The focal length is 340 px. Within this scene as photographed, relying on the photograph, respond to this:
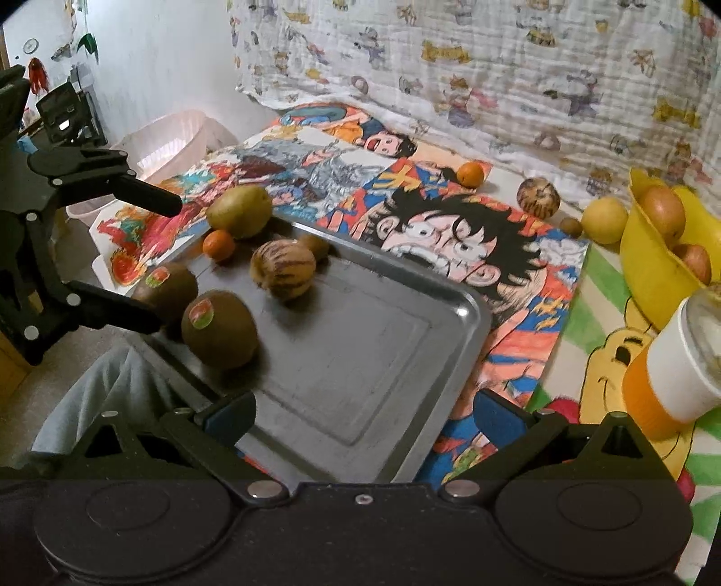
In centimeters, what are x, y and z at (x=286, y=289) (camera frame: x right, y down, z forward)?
(-6.1, -1.7, 25.8)

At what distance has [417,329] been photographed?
267mm

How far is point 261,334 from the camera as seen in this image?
0.875 feet

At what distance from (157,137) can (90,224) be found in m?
0.537

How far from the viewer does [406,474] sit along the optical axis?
18.0 centimetres

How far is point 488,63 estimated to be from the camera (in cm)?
32.2

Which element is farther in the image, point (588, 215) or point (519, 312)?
point (588, 215)

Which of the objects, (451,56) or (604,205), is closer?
(604,205)

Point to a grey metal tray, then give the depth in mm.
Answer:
(361, 352), 256 mm

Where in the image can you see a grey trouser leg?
(104,397)

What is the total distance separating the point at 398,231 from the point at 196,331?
8.69 inches

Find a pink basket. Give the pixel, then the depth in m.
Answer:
(171, 140), 0.986 m

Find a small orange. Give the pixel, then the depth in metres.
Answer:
[219, 244], 0.303 metres

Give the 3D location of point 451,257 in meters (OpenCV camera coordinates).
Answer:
(0.083, -0.051, 0.314)

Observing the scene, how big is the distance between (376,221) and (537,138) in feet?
0.821

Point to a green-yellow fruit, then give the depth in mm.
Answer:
[239, 211], 304 mm

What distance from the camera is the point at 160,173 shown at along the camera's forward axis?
2.225ft

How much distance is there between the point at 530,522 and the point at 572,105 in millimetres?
440

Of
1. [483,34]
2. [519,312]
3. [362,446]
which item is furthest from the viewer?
[483,34]

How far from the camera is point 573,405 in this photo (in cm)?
21.5

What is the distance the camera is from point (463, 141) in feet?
1.402

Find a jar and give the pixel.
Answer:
[671,374]

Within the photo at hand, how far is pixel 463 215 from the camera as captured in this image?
1.147ft
